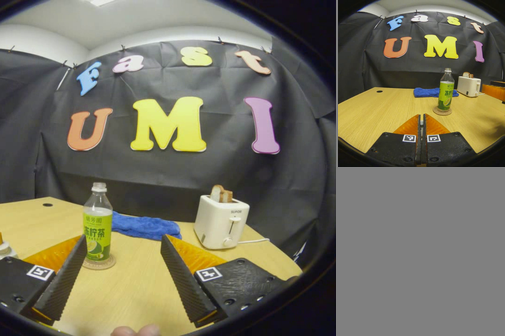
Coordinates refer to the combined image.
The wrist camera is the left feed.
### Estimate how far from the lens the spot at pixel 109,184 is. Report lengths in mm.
695

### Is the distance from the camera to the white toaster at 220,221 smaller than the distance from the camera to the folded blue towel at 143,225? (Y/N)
Y

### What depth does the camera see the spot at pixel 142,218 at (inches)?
22.7

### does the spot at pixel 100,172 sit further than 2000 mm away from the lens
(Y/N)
N

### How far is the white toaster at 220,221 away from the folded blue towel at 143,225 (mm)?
280

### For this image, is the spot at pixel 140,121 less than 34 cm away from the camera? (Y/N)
N

